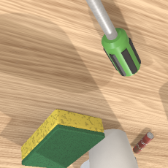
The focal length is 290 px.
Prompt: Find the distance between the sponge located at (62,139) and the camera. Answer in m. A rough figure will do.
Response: About 0.31 metres

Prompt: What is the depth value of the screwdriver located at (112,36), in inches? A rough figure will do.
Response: About 9 inches

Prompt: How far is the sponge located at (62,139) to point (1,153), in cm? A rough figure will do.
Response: About 11 centimetres

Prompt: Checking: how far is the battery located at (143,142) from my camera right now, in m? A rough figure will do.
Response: About 0.39 metres

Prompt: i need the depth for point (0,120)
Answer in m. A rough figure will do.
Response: About 0.31 metres

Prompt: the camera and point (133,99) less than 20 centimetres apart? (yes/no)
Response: No

